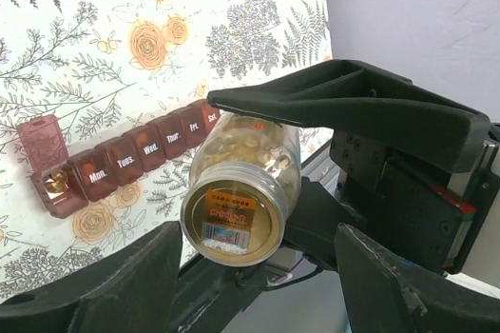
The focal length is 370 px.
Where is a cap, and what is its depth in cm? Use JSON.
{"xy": [42, 138], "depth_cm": 26.6}
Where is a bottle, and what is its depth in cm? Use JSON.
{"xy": [244, 176], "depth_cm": 13.3}
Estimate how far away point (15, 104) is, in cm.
27.3
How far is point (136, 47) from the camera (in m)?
0.346
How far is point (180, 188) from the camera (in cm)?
41.2
